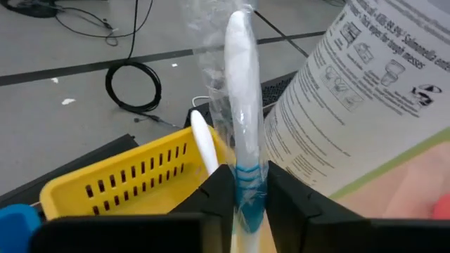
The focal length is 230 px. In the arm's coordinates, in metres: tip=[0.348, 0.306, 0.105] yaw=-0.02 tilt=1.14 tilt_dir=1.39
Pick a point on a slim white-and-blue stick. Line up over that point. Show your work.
Slim white-and-blue stick: pixel (240, 105)
Going straight down, the gripper lands at: (247, 168)
Gap right in the picture ≈ -0.014 m
Gap up in the picture ≈ 0.010 m
Picture right, in the arm's axes = (cos(yaw), sin(yaw)) = (cos(-0.02), sin(-0.02)) = (1.000, -0.020)
Picture up, in the arm's axes = (-sin(yaw), cos(yaw)) = (0.020, 1.000)
Move = gap right · picture right + gap up · picture up = -0.014 · (1.000, -0.020) + 0.010 · (0.020, 1.000) = (-0.014, 0.010) m
New position = tip + move = (0.348, 0.306) + (-0.014, 0.010) = (0.334, 0.316) m
Length of the move = √((-0.014)² + 0.010²) = 0.017 m
Lined up before moving (within 0.02 m)? 0.017 < 0.02, so yes
